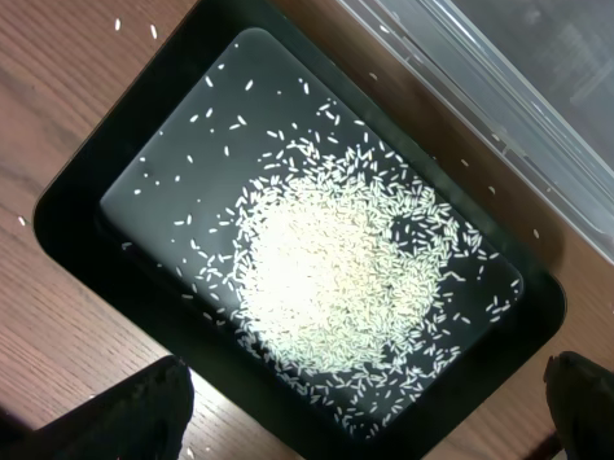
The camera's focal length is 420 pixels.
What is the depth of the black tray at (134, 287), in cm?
25.0
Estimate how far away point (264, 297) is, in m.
0.282
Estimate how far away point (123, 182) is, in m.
0.267
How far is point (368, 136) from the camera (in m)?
0.263
